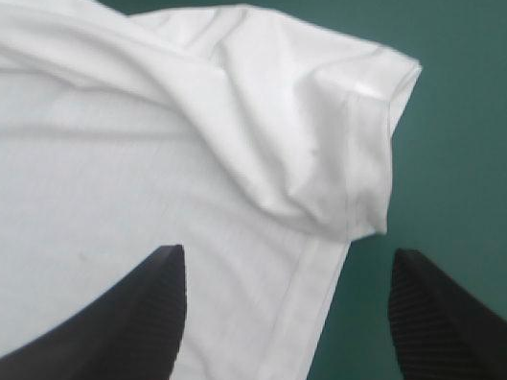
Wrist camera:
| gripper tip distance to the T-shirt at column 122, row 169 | 19.9 centimetres. |
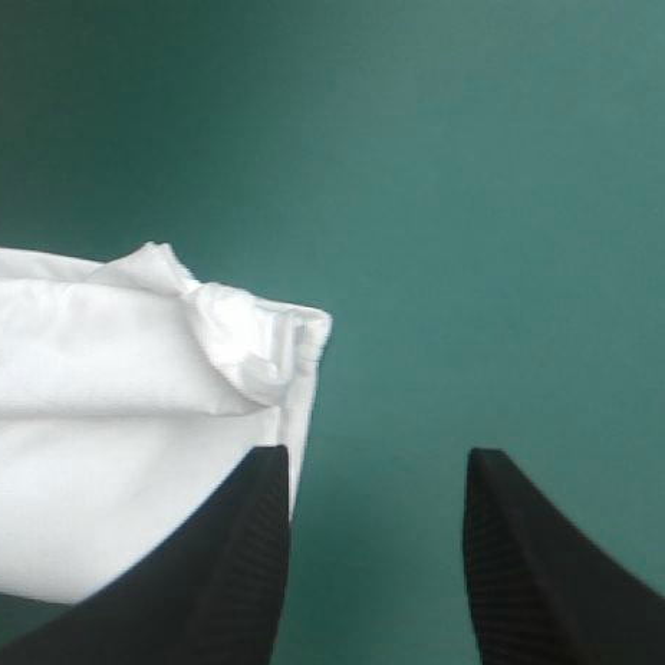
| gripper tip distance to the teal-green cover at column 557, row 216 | 26.8 centimetres. |
